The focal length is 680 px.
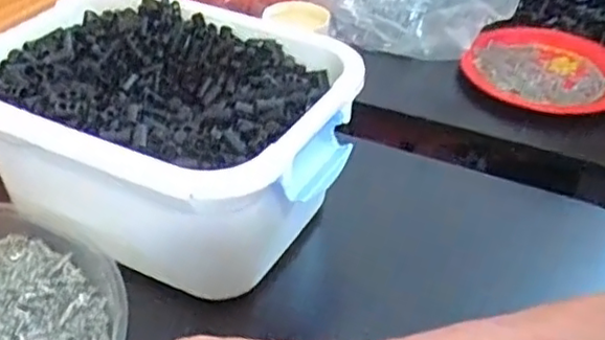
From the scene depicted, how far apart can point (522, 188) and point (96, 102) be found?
0.334 m

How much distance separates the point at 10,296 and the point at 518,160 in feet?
1.445

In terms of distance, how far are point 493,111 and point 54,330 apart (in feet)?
1.442

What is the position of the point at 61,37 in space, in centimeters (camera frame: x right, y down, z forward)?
(-17.0, -9.3, 48.5)

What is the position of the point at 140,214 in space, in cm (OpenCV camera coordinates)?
(-9.8, 2.8, 41.5)

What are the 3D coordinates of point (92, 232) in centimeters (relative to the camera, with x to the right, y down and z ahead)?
(-14.0, 4.2, 45.5)

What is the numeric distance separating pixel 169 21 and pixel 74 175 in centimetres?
16.0

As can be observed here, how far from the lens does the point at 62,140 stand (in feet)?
1.304

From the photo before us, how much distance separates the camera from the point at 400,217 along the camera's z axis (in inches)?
21.30

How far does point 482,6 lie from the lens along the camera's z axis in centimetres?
69.5

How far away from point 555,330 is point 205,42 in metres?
0.318

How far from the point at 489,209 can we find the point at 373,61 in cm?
23.6

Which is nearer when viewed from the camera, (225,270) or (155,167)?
(155,167)

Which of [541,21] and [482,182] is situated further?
[541,21]

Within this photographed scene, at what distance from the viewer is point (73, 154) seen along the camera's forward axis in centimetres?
39.4

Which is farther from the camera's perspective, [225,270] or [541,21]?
[541,21]

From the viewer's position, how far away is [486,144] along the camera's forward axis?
628 millimetres

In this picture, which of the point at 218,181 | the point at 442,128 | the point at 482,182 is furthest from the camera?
the point at 442,128

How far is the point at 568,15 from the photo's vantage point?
0.783m

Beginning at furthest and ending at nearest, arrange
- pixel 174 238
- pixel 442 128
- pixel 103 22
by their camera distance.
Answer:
1. pixel 442 128
2. pixel 103 22
3. pixel 174 238

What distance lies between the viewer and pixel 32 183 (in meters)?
0.460

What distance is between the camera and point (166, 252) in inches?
16.93

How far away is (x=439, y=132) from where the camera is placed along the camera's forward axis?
25.27 inches
